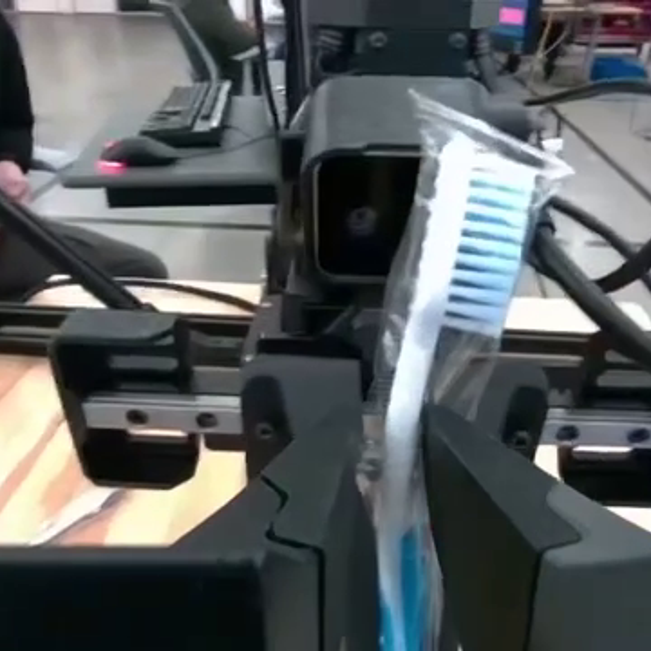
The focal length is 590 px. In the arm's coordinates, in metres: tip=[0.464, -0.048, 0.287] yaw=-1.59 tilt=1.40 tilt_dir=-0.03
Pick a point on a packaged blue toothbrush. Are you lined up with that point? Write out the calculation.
Packaged blue toothbrush: pixel (451, 308)
Going straight down, the gripper lands at: (390, 426)
Offset right in the picture ~ 0.012 m
Offset up in the picture ~ 0.014 m
Picture right, in the arm's axes = (cos(yaw), sin(yaw)) = (cos(-1.59), sin(-1.59)) = (-0.019, -1.000)
Picture up, in the arm's axes = (-sin(yaw), cos(yaw)) = (1.000, -0.019)
Move = offset right * picture right + offset up * picture up = 0.012 * (-0.019, -1.000) + 0.014 * (1.000, -0.019) = (0.014, -0.012) m
Goal = tip + move = (0.464, -0.048) + (0.014, -0.012) = (0.478, -0.060) m
Length of the move = sqrt(0.014**2 + (-0.012)**2) = 0.018 m
Lined up (within 0.02 m)? 0.018 < 0.02, so yes
